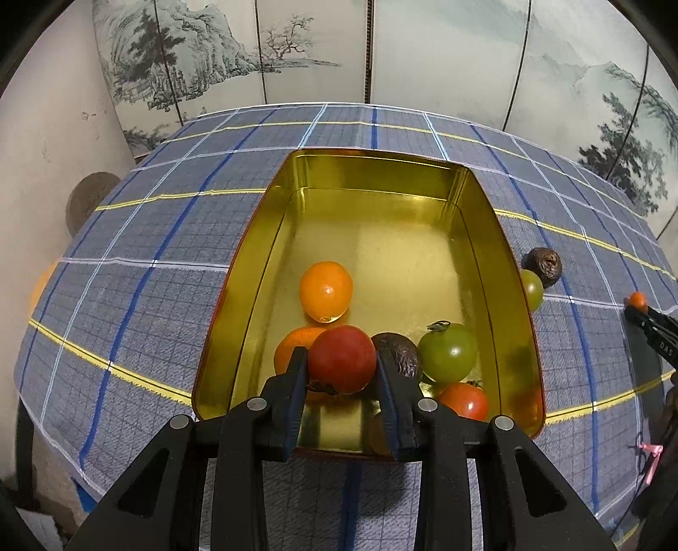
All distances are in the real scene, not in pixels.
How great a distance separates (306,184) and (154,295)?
183 mm

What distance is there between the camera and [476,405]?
114 mm

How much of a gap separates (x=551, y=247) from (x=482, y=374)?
7.47 inches

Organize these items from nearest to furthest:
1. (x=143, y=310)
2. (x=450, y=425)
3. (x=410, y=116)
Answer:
(x=450, y=425)
(x=143, y=310)
(x=410, y=116)

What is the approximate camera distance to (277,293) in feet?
0.614

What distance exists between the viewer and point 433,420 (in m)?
0.068

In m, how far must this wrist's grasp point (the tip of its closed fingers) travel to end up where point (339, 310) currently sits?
0.035

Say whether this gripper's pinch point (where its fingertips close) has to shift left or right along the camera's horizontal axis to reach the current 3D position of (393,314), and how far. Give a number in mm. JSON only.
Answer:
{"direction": "right", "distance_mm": 38}

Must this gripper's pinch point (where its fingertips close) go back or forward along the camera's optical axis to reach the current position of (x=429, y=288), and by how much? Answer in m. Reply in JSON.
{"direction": "forward", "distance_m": 0.061}

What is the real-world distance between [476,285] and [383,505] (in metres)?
0.174

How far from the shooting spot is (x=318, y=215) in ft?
0.768

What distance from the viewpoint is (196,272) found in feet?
0.659

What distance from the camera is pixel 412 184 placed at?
0.789 feet

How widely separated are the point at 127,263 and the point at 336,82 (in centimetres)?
86.3

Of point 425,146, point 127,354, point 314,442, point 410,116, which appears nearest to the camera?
point 314,442

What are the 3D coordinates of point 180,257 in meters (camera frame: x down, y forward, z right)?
(-0.028, 0.211, -0.150)

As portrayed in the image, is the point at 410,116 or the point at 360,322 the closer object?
the point at 360,322

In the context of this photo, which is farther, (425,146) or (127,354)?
(425,146)

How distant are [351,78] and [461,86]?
1.199ft

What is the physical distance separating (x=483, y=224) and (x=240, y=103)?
1.183m

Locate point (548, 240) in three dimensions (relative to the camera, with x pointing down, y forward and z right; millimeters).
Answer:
(-55, 229, 244)

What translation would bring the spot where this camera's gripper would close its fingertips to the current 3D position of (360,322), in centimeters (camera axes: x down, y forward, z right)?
(-1.1, 4.4, 1.4)

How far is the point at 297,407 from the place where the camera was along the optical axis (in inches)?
3.29

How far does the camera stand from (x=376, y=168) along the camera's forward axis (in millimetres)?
233

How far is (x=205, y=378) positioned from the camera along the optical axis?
109mm

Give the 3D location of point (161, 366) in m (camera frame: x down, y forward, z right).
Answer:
(0.059, 0.153, -0.132)

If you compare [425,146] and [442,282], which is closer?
[442,282]
